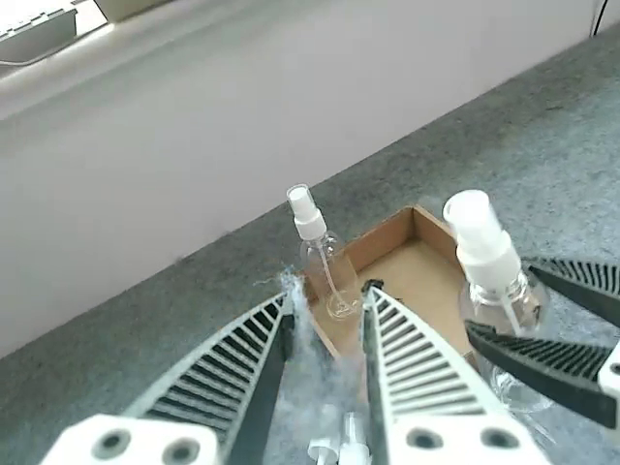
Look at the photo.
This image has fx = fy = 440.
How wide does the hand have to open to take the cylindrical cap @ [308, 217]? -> About 0.019 m.
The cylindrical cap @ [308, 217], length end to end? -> About 0.045 m.
